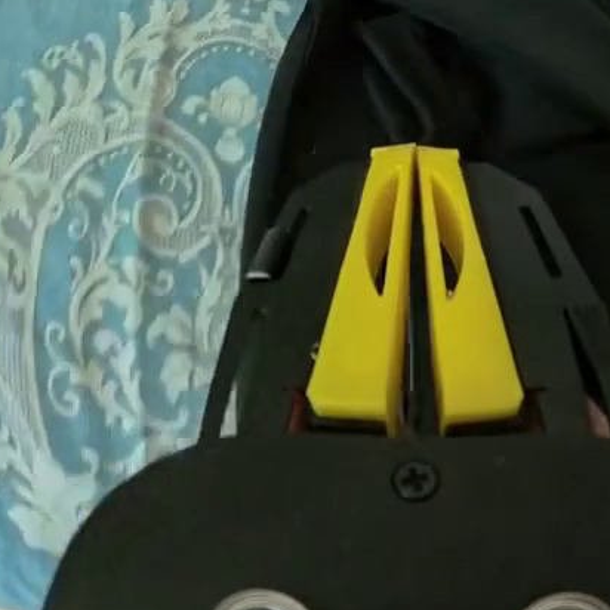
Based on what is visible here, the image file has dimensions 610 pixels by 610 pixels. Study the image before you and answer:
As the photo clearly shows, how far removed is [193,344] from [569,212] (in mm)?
335

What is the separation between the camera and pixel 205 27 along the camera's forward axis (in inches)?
10.33

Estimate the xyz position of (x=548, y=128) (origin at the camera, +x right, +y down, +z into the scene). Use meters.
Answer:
(0.209, -0.145, 0.292)

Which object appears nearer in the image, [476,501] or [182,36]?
[476,501]

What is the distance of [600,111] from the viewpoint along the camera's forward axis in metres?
0.282

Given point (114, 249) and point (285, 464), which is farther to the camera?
point (114, 249)

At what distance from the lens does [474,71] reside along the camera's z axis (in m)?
0.281

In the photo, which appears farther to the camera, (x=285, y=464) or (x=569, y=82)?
(x=569, y=82)

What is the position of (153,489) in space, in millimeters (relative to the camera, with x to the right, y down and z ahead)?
(-24, 29, 63)

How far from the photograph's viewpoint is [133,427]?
240 millimetres

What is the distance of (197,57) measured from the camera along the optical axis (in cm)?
26.1

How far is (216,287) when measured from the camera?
25.8cm

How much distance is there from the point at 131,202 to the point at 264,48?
15.1 centimetres

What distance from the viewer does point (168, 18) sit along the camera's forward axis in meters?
0.254

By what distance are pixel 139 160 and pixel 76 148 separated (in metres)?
0.044

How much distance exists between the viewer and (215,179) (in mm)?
262

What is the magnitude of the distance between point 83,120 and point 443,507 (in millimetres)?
284

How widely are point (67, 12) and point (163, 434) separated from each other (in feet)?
0.948

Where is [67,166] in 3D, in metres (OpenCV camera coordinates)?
(-0.153, -0.073, 0.237)

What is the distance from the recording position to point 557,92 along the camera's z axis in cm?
27.6

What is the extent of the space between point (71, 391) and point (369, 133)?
0.261 meters
